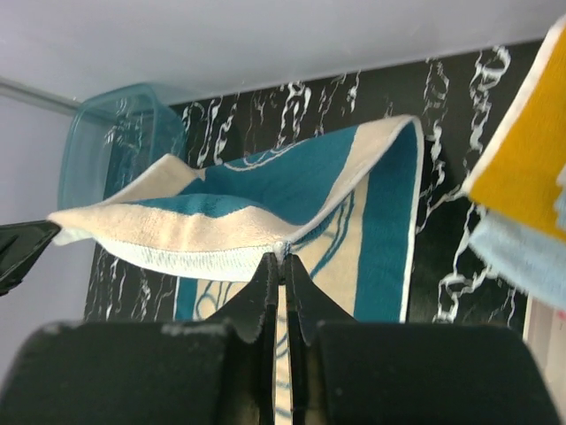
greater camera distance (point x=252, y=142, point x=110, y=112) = point x=110, y=112
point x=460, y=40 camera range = 0.296 m
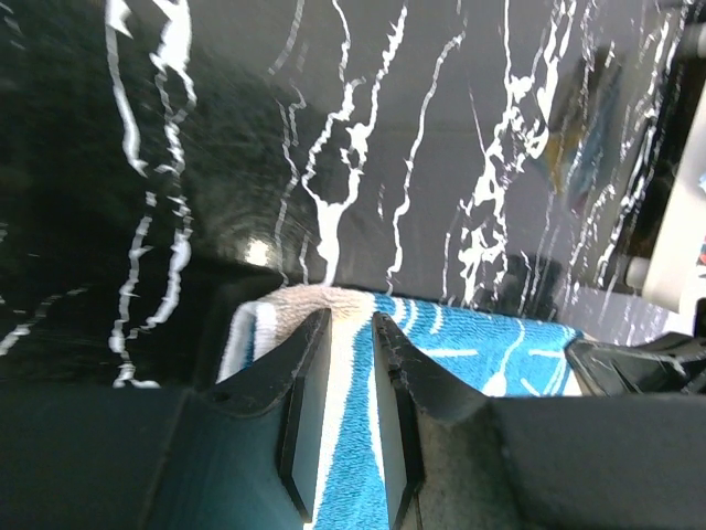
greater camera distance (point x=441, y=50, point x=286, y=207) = point x=441, y=50
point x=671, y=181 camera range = 0.440 m
